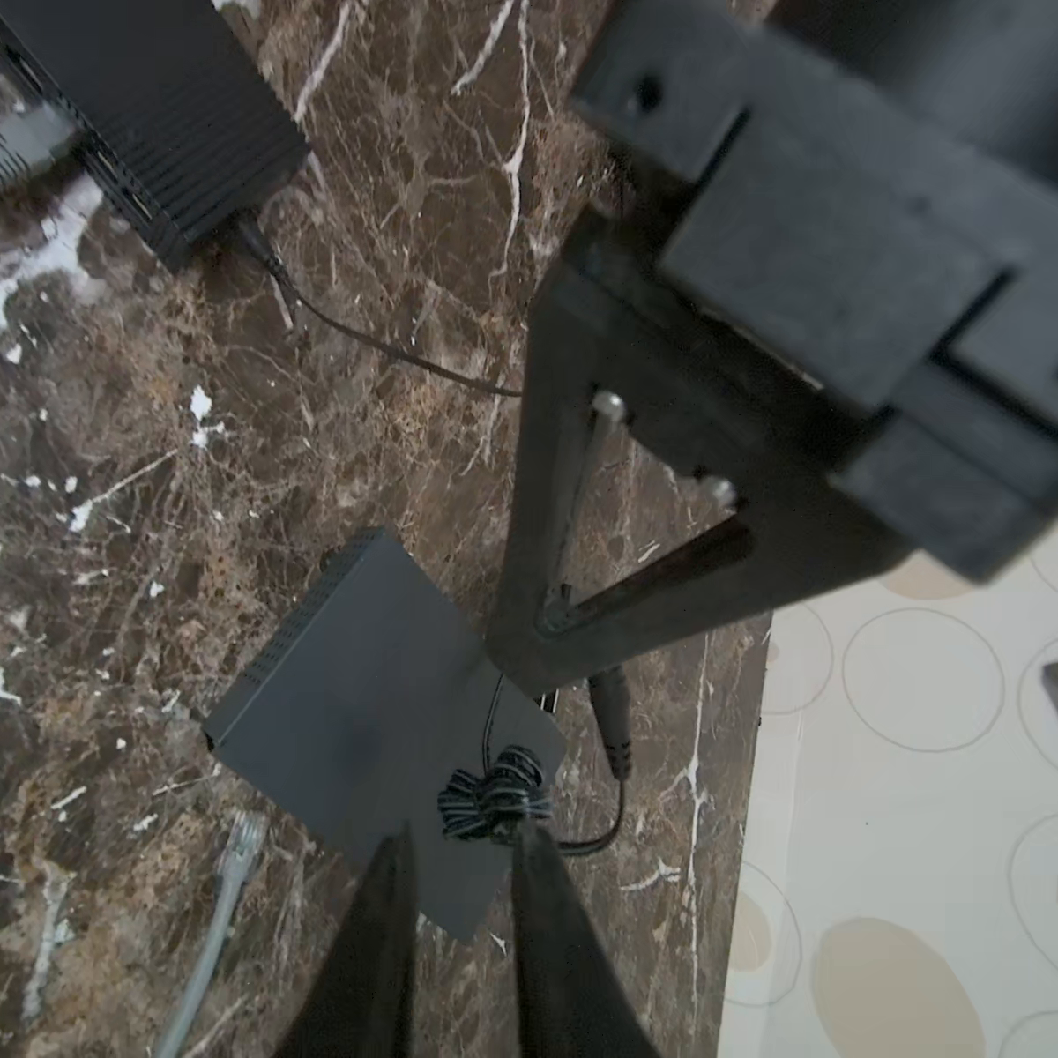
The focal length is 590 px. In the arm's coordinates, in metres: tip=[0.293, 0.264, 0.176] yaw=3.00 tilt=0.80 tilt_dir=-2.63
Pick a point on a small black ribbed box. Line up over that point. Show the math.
Small black ribbed box: pixel (192, 148)
Spot straight below the gripper: (176, 665)
Error right in the picture ≈ 0.000 m
Error up in the picture ≈ 0.169 m
Picture right, in the arm's axes = (cos(yaw), sin(yaw)) = (cos(3.00), sin(3.00)) = (-0.990, 0.141)
Picture up, in the arm's axes = (-sin(yaw), cos(yaw)) = (-0.141, -0.990)
Move = error right × picture right + error up × picture up = 0.000 × (-0.990, 0.141) + 0.169 × (-0.141, -0.990) = (-0.024, -0.167) m
Goal = tip + move = (0.293, 0.264) + (-0.024, -0.167) = (0.269, 0.097) m
Length of the move = √((-0.024)² + (-0.167)²) = 0.169 m
Lined up already (within 0.02 m)? 0.169 ≥ 0.02, so no
